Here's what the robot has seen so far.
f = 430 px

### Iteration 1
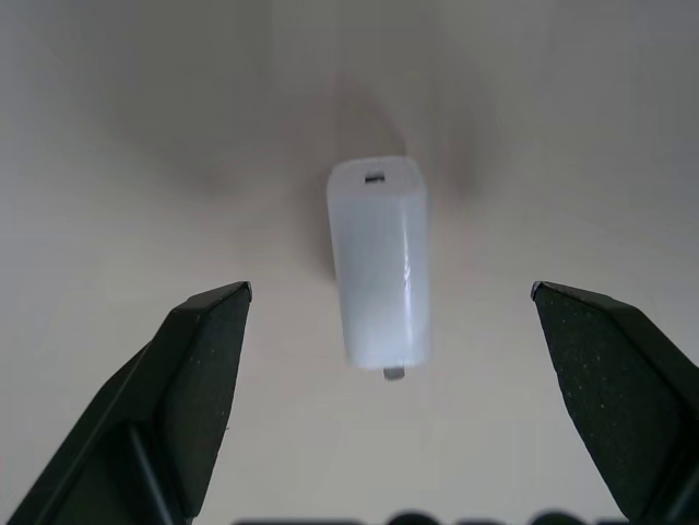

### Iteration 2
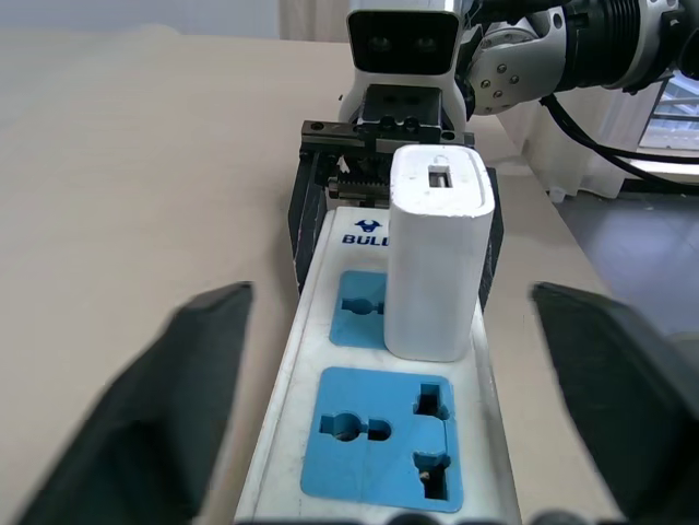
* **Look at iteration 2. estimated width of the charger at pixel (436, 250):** 0.023 m
